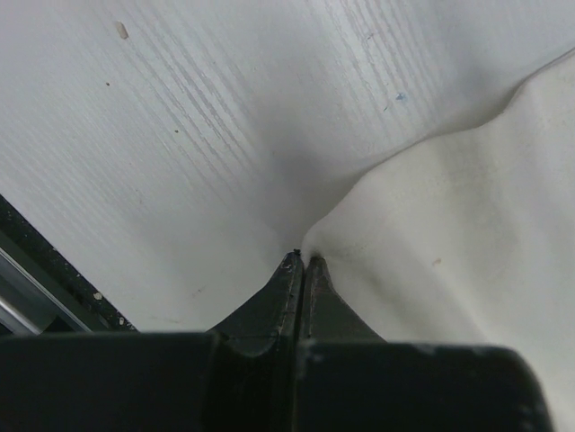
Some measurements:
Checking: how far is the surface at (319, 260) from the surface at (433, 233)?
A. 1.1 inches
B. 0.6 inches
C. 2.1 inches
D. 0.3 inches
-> C.
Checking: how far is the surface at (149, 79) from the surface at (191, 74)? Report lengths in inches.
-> 0.6 inches
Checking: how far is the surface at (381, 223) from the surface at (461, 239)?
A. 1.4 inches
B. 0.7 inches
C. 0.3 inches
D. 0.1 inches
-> A.
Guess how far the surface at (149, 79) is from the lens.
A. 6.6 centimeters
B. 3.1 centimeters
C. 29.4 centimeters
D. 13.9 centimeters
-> D.
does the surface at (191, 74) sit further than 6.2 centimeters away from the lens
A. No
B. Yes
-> B.
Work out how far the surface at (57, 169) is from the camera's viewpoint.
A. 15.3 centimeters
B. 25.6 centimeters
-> A.
